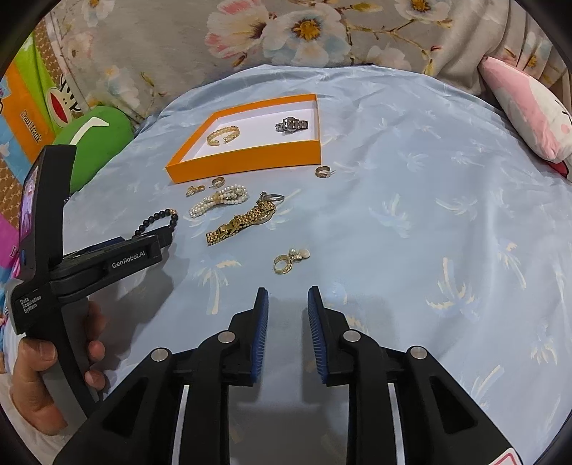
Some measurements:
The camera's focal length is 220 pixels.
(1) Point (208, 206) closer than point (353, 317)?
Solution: no
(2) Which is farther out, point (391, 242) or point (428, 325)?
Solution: point (391, 242)
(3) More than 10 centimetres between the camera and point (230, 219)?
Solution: yes
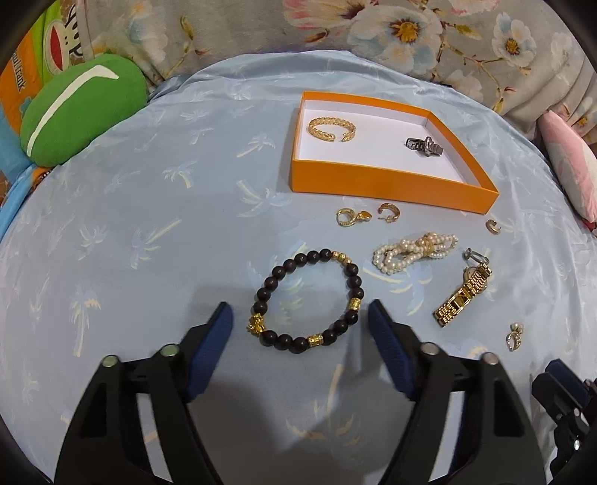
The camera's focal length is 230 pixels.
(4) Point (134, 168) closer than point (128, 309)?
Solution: no
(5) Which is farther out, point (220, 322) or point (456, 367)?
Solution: point (220, 322)
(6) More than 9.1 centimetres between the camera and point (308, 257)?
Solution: yes
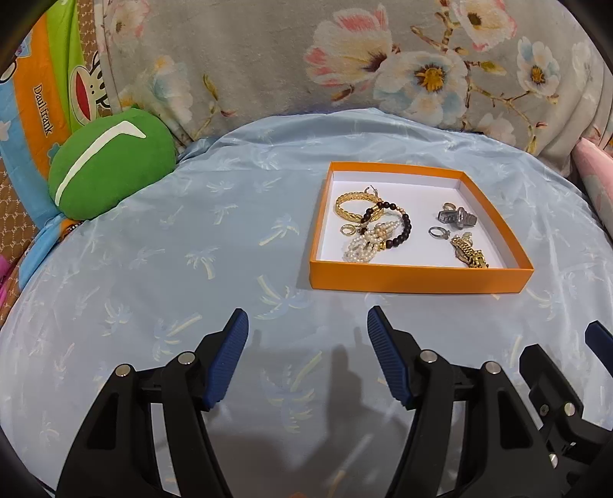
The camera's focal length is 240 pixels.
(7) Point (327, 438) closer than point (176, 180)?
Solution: yes
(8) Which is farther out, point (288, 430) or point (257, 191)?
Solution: point (257, 191)
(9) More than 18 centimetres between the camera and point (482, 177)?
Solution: yes
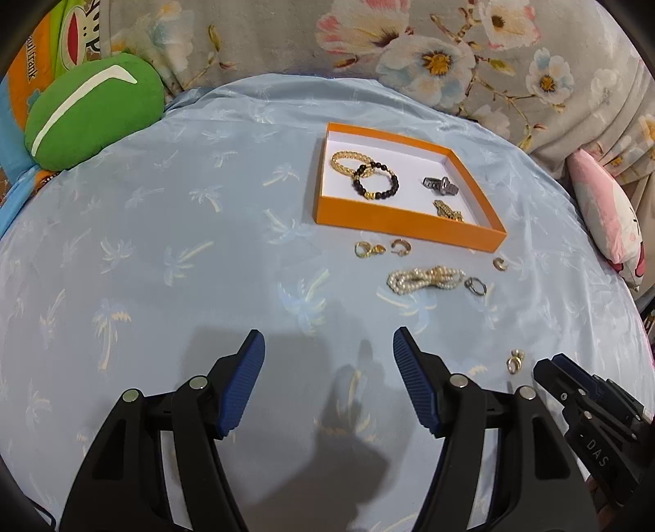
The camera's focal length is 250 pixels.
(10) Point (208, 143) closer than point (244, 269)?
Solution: no
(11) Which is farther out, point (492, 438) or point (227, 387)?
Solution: point (492, 438)
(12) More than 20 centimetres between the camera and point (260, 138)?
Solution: yes
